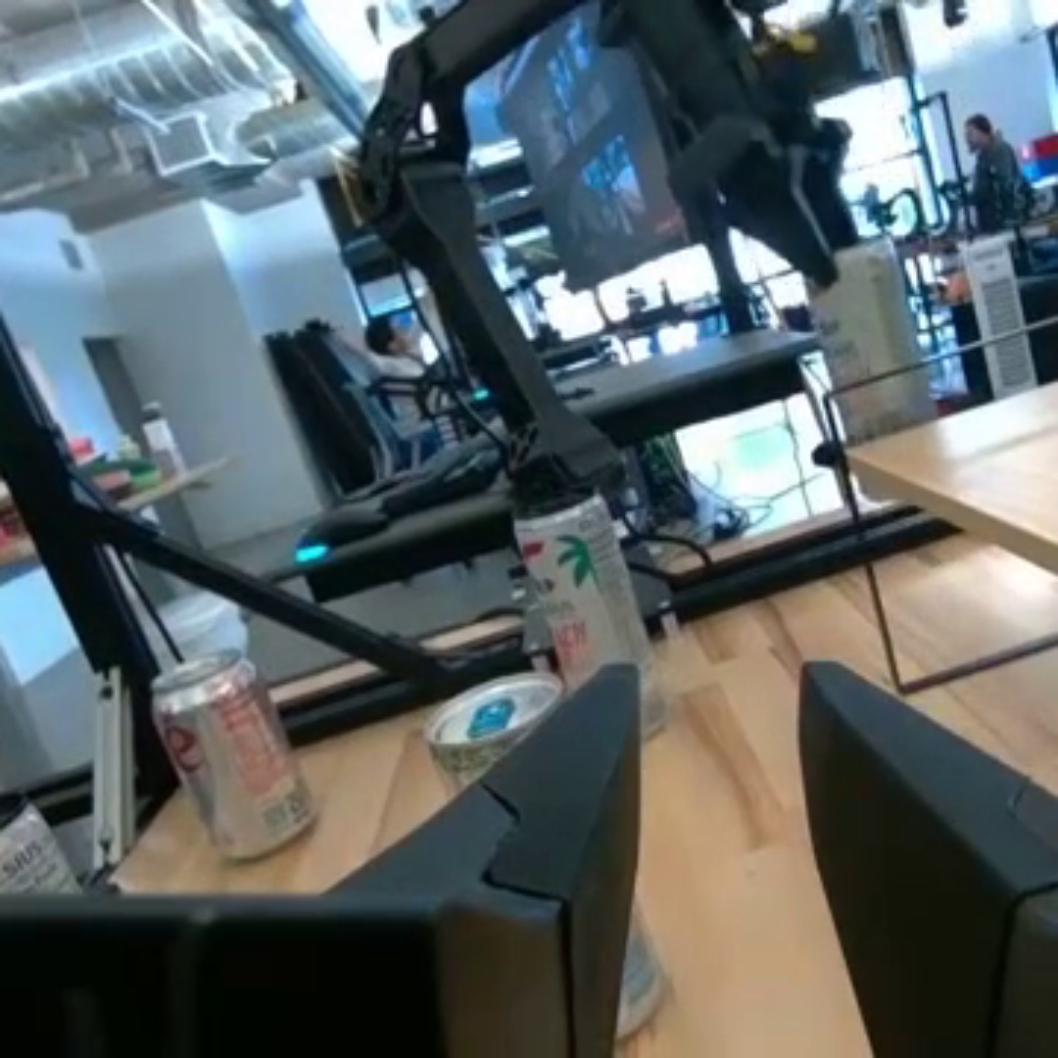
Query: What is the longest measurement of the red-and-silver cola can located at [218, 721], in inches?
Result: 5.0 in
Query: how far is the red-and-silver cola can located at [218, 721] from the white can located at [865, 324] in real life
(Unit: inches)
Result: 17.5 in
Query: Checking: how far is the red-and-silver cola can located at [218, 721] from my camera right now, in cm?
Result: 56.0 cm
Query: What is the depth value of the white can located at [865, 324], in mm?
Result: 556 mm
